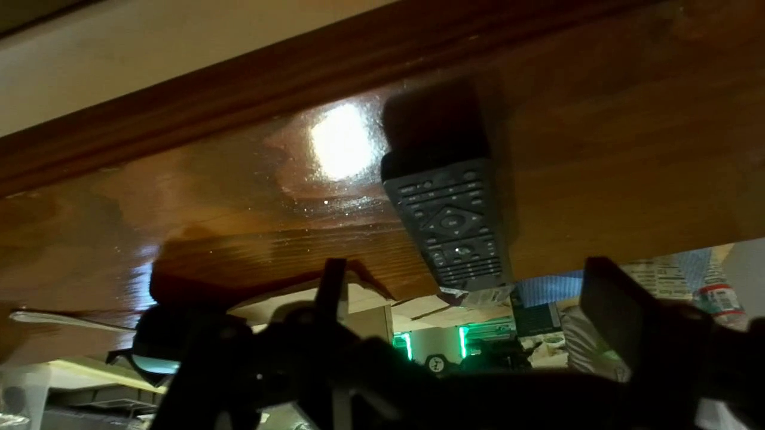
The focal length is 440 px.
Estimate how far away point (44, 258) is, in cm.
30.8
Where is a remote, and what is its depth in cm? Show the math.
Position in the image: (442, 194)
Edges: (405, 226), (498, 209)
Size in pixels = √((498 − 405)² + (226 − 209)²) = 95 px
True size ≈ 5.2 cm
Depth = focal length × true size ÷ size in pixels = 440 × 5.2 ÷ 95 = 24.1 cm
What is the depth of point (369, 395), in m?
0.084
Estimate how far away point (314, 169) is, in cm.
24.1
